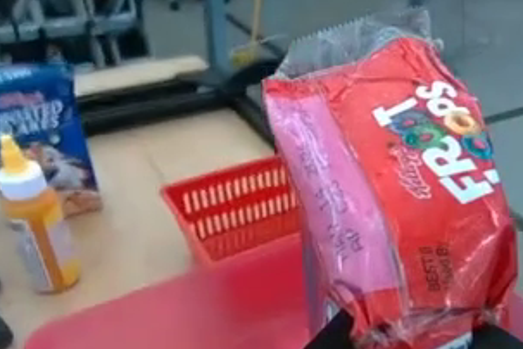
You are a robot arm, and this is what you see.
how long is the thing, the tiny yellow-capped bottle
11.6 cm

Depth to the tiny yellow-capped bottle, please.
36.4 cm

